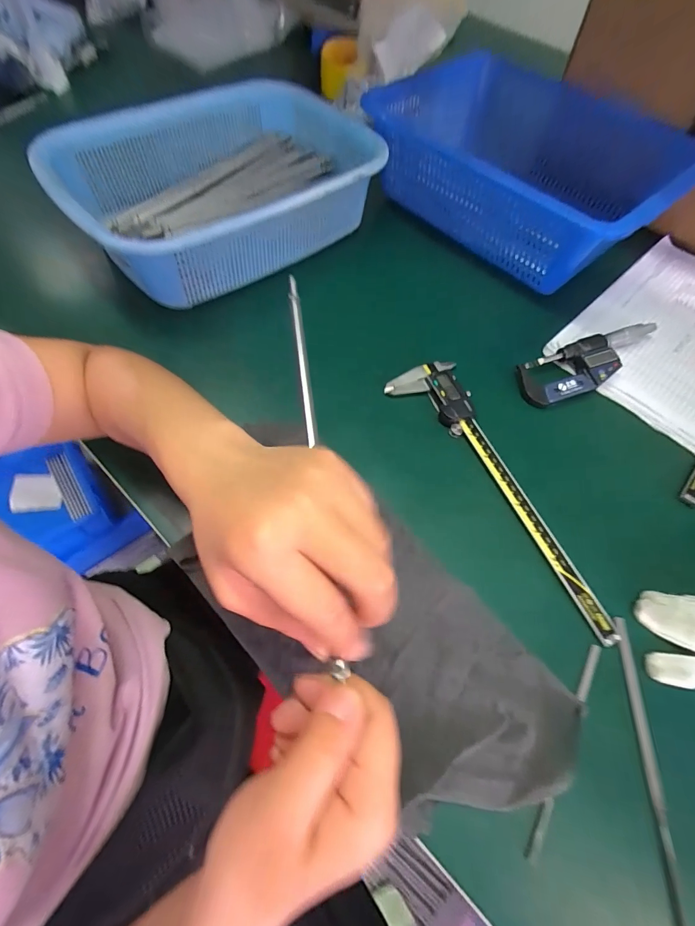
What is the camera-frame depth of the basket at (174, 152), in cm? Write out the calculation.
Edges: (69, 220), (386, 143)
Real size across the view ≈ 37.2 cm
Size in the image = √((386 - 69)² + (220 - 143)²) = 326 px
Focal length ≈ 380 px
Depth = focal length · real size / size in the image = 380 · 37.2 / 326 = 43.4 cm
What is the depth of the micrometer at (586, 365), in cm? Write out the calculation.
Edges: (519, 390), (655, 330)
Real size across the view ≈ 15.7 cm
Size in the image = √((655 - 519)² + (390 - 330)²) = 149 px
Depth = focal length · real size / size in the image = 380 · 15.7 / 149 = 40.0 cm
